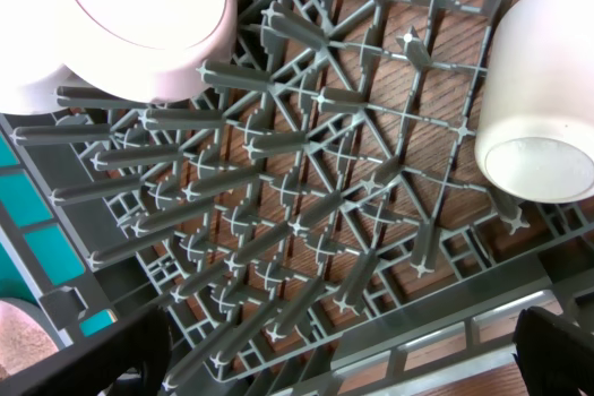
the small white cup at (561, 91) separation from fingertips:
12.4 centimetres
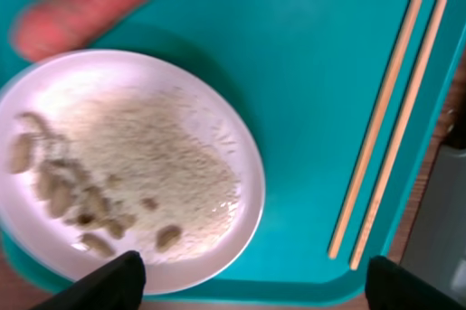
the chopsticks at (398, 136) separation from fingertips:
16.9 centimetres
